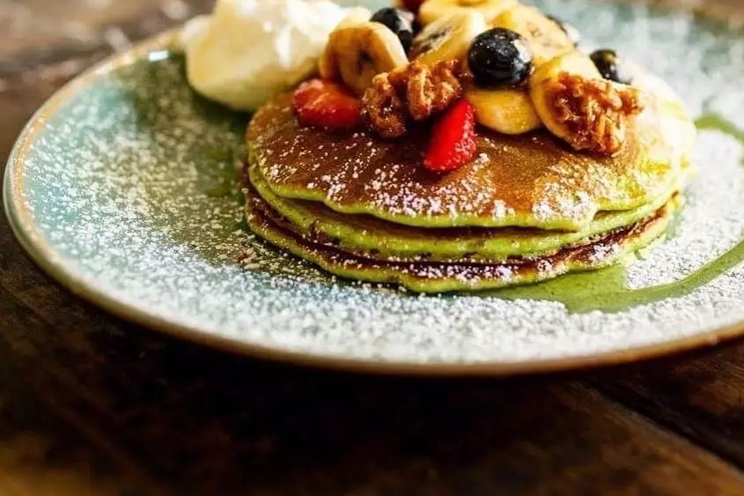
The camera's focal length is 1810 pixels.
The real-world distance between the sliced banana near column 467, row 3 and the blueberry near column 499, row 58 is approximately 6 cm.
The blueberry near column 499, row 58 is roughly 2 cm across.
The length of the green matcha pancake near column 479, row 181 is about 12 cm.
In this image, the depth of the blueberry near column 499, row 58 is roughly 54 cm.
